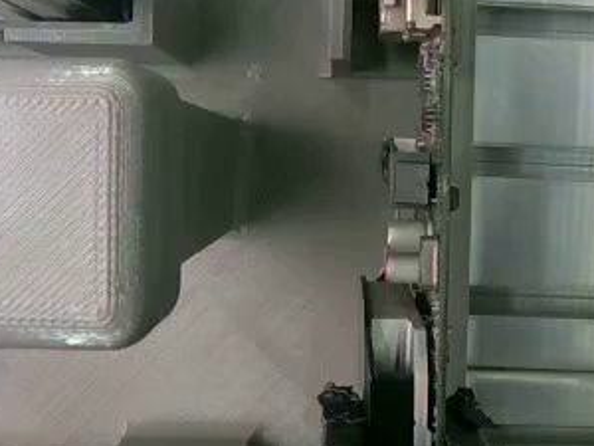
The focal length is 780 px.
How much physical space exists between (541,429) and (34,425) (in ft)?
0.471

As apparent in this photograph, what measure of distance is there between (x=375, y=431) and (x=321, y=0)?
0.399 ft

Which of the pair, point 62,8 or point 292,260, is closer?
point 62,8

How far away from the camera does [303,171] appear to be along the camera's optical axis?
0.216 metres

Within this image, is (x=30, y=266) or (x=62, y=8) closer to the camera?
(x=30, y=266)

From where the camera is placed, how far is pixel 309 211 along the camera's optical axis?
217mm

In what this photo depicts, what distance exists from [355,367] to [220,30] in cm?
10.0

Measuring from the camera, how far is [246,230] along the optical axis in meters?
0.218

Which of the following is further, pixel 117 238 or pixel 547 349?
pixel 547 349

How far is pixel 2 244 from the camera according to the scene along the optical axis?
76 millimetres

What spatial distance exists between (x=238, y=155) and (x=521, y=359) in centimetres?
10.0

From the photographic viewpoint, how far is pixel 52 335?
0.077 metres

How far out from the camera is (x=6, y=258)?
76 millimetres

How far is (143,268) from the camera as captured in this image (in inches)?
3.08

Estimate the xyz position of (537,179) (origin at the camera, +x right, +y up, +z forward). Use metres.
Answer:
(0.069, 0.012, 0.217)

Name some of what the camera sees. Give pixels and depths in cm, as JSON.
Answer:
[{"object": "grey printed plastic holder tray", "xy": [268, 349], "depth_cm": 22.1}]

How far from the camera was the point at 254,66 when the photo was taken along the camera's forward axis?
0.213 m

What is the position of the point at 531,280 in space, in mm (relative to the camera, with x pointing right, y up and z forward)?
(67, -16, 220)
